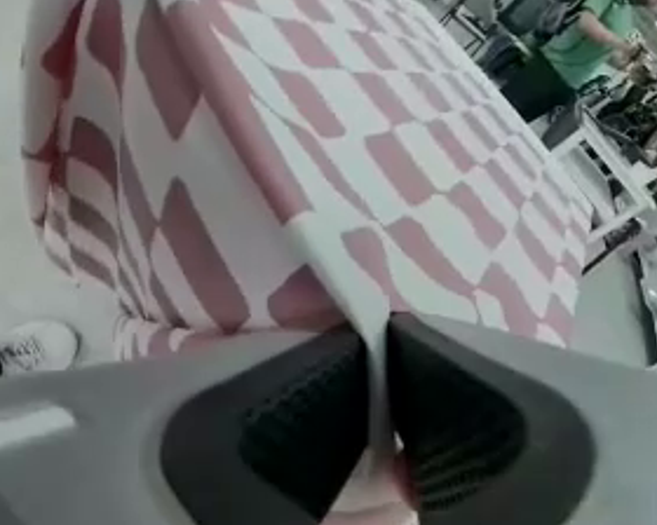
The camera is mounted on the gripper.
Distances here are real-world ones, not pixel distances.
Q: distance between the spot at 597,319 and the spot at 543,319? No need to be exact. about 238 cm
Between the spot at 329,125 and the spot at 597,319, which is nearer the lens? the spot at 329,125
Estimate the true distance between the spot at 329,92 and the spot at 294,43. No need to be exact. about 8 cm
